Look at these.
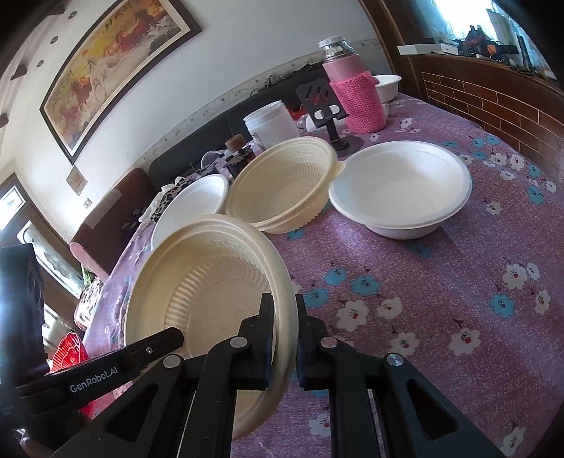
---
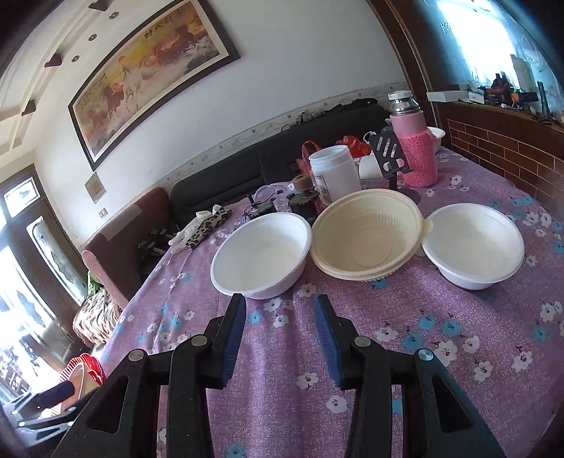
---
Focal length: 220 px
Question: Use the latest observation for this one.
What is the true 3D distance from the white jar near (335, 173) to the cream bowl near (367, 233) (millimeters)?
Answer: 136

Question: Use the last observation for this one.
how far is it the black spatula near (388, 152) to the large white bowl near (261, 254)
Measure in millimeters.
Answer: 278

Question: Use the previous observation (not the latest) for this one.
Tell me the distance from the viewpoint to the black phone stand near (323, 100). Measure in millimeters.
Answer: 288

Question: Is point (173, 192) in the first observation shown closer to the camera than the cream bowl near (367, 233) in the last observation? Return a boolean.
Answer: false

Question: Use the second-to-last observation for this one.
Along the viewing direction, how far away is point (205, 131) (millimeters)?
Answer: 1347

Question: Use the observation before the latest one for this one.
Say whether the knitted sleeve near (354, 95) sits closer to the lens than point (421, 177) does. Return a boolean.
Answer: false

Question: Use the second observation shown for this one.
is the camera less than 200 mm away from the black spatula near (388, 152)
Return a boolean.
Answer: false

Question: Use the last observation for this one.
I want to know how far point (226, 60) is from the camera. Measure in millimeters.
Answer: 1177

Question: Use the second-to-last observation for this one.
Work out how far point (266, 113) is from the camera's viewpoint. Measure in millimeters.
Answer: 329

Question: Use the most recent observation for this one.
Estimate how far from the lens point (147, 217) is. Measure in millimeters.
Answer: 1471

